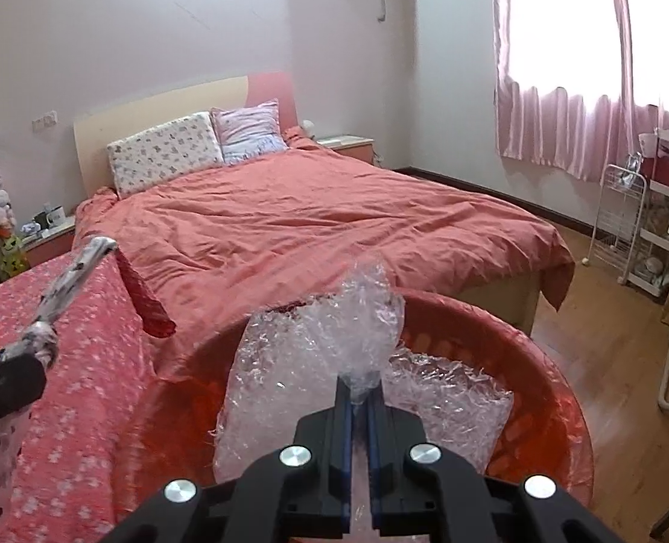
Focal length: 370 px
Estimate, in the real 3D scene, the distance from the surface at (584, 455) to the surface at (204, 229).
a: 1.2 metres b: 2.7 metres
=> a
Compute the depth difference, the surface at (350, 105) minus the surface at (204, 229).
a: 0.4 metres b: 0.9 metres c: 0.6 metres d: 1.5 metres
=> d
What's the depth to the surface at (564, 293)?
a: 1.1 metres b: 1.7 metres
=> a
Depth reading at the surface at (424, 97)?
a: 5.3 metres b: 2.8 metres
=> b
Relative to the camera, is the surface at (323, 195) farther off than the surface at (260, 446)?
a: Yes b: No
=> a
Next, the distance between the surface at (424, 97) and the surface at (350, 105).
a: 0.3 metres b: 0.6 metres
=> b
